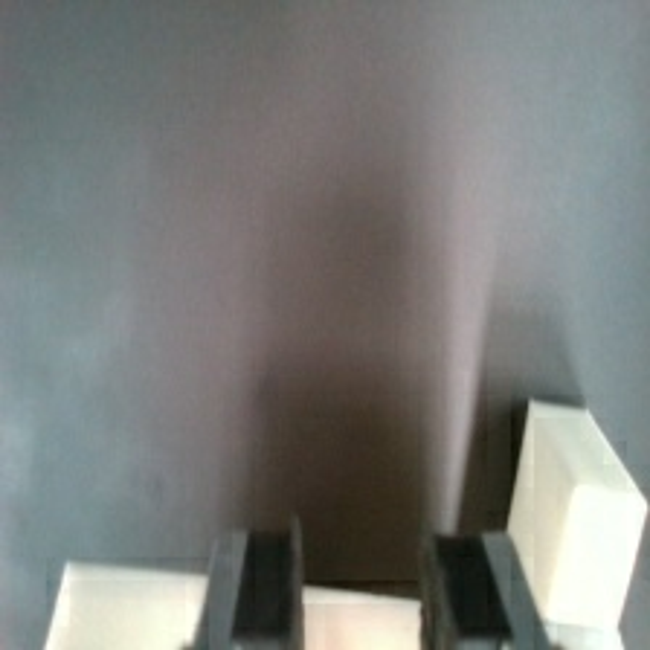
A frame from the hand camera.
In this image, the depth of the spot at pixel (190, 457) is roughly 15 centimeters.
The camera sees the spot at pixel (178, 187) at a depth of 13 centimeters.
From the lens, the spot at pixel (459, 497) is about 16 centimeters away.
From where the picture was taken, the spot at pixel (338, 506) is about 16 centimeters away.
In camera coordinates, the spot at pixel (120, 465) has a depth of 15 centimeters.
